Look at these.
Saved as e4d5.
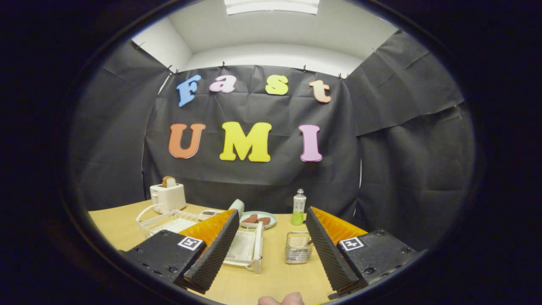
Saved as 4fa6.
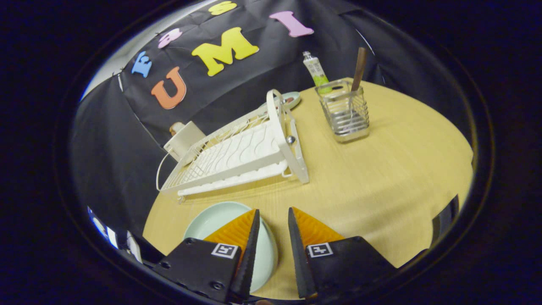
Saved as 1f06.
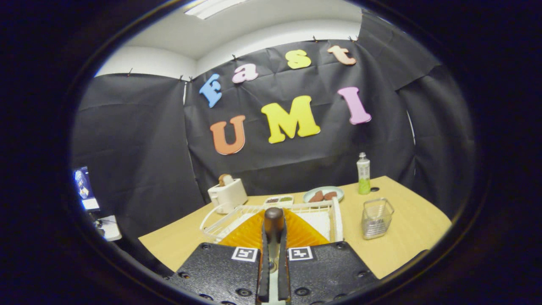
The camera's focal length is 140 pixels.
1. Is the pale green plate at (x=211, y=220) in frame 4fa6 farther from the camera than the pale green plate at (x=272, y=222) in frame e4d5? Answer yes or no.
No.
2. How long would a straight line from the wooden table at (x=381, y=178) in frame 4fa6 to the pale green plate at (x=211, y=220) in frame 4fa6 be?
~0.285 m.
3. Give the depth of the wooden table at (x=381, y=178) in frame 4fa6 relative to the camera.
~0.133 m.
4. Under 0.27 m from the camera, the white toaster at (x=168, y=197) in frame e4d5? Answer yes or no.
No.
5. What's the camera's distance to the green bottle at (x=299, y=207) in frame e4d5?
~0.592 m.
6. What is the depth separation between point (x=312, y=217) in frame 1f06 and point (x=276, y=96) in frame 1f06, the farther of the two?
~0.457 m.
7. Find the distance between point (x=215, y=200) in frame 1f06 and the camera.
~0.592 m.
